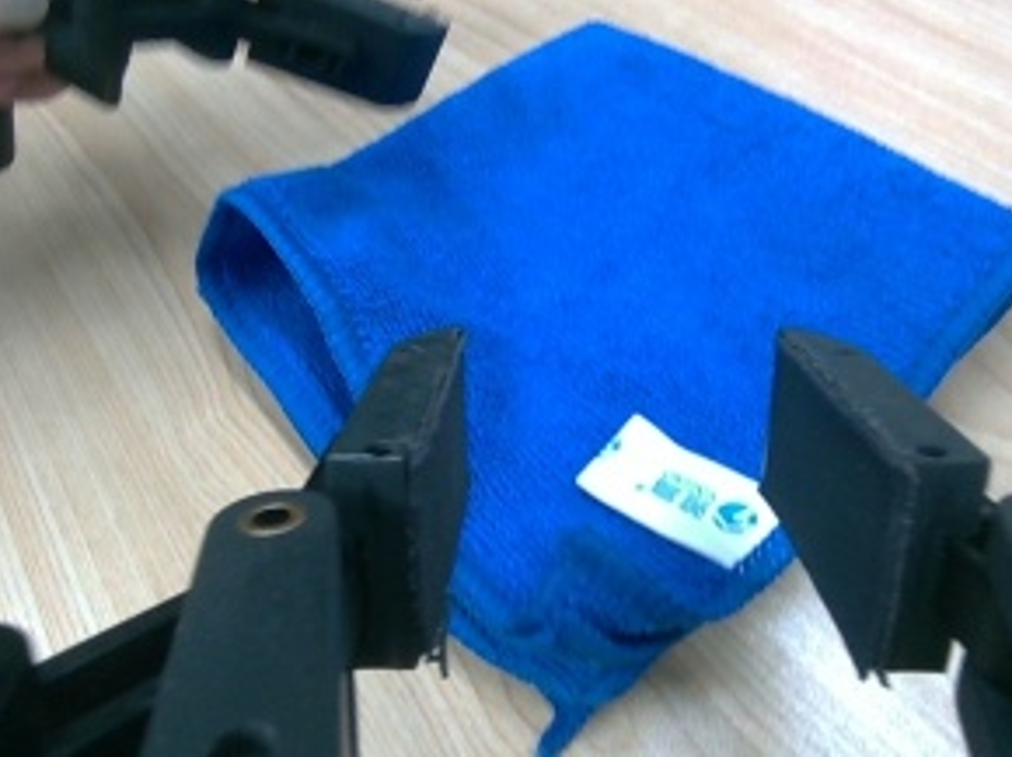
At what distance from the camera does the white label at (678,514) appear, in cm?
The camera is 13.9 centimeters from the white label at (678,514).
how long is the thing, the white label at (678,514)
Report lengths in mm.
It's about 34 millimeters long.
